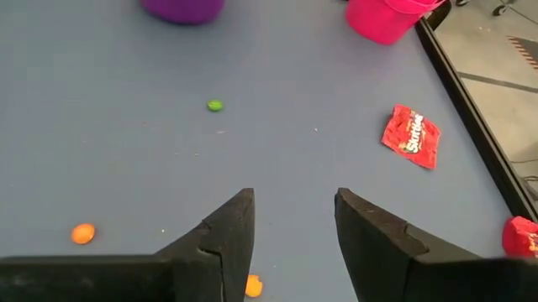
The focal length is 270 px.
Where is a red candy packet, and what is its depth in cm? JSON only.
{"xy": [412, 134], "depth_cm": 35.0}
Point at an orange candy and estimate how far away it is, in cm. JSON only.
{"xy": [82, 233], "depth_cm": 19.9}
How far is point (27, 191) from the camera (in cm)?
20.7
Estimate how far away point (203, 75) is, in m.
0.317
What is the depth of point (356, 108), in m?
0.362
